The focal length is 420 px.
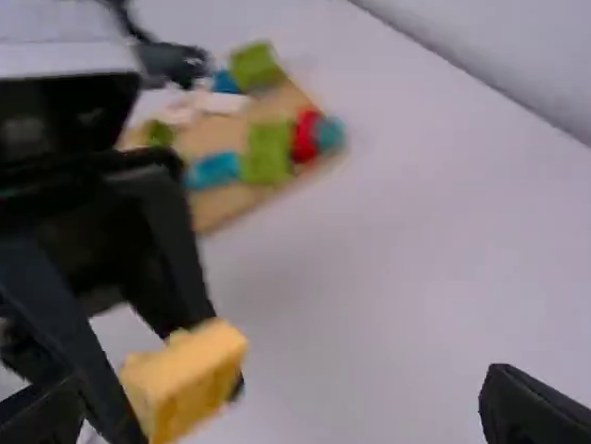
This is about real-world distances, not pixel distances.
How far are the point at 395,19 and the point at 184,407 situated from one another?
719 millimetres

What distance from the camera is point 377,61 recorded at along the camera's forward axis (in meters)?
0.62

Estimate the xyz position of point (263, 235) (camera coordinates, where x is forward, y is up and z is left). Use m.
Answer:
(0.463, -0.016, 0.036)

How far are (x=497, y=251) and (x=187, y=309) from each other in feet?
1.03

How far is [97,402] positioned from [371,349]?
267 mm

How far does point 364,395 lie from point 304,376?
5.3 cm

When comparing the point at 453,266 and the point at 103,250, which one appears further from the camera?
the point at 453,266

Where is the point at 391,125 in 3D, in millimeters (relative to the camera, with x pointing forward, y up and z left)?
(520, 117, -117)

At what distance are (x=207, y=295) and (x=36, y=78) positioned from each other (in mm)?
83

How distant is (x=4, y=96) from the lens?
0.328 feet

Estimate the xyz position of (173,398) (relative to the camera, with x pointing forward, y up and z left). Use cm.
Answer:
(11.6, -5.0, 3.5)

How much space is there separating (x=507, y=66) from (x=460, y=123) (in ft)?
0.30

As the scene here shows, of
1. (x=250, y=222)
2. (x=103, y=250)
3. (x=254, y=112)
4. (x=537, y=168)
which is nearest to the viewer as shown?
(x=103, y=250)

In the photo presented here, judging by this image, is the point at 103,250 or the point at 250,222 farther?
the point at 250,222

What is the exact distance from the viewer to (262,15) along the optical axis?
0.73m

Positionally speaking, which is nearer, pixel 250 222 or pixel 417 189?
pixel 417 189

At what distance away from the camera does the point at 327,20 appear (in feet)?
2.45

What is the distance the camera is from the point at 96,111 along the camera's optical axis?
118 millimetres

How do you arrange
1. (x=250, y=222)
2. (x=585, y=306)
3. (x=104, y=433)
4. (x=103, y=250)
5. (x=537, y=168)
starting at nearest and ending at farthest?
(x=104, y=433) → (x=103, y=250) → (x=585, y=306) → (x=537, y=168) → (x=250, y=222)

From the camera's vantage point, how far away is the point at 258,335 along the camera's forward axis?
0.39 m

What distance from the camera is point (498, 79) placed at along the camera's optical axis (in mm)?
525

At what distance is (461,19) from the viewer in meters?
0.54

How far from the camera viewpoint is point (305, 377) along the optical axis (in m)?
0.35
